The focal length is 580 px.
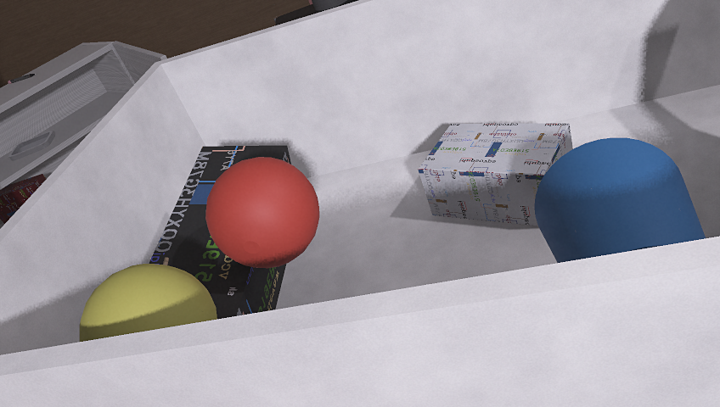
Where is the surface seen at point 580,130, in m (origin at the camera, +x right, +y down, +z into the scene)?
(0.210, -0.070, 0.556)

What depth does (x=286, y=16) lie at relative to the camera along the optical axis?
5.942 feet

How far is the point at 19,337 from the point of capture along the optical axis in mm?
364

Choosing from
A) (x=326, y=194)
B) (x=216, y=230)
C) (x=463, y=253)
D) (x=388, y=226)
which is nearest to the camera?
(x=216, y=230)

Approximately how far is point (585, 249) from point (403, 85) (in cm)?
32.0

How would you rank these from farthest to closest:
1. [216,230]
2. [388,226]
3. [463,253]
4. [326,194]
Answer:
[326,194] → [388,226] → [463,253] → [216,230]

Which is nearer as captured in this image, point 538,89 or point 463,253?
point 463,253

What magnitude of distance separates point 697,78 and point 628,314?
0.44m

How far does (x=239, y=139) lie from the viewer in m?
0.63

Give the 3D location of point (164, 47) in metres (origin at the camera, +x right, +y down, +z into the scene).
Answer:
(-0.890, -0.713, 2.647)

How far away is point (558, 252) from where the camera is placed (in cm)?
32.6

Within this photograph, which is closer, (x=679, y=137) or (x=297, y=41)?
(x=679, y=137)

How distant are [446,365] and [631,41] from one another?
0.43m

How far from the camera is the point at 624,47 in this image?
53.0 cm

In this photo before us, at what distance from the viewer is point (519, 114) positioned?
0.58 m

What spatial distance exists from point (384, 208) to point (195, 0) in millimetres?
2311

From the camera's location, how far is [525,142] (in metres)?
0.47

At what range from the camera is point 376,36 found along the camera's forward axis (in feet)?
1.79

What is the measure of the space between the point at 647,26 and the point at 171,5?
2.41 meters

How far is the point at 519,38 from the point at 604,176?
255mm

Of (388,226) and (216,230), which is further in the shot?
(388,226)

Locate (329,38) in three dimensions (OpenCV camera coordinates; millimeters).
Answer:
(-29, -156, 551)

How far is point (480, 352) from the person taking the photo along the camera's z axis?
0.21m
